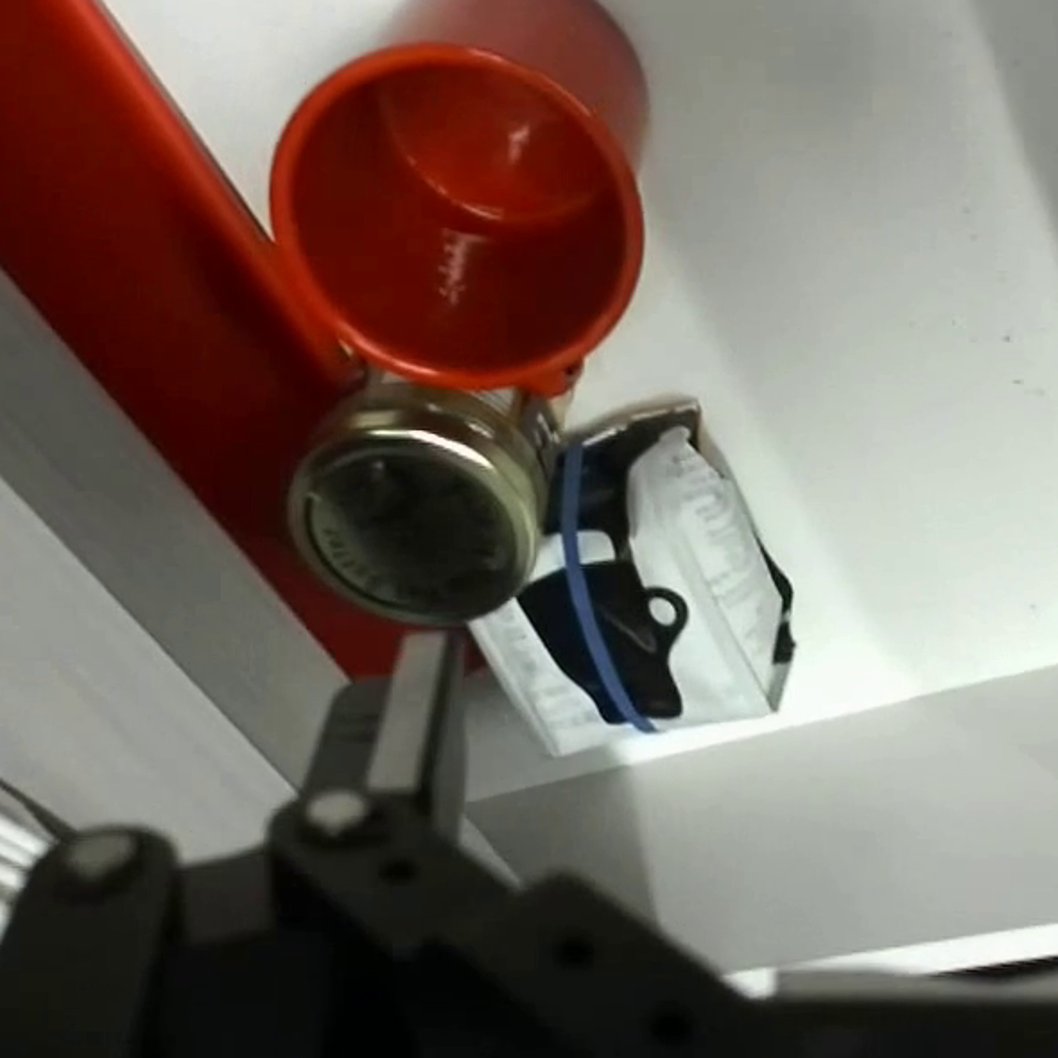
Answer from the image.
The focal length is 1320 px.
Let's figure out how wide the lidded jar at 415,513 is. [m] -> approx. 0.072m
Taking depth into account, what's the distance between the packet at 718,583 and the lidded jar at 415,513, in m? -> approx. 0.104m
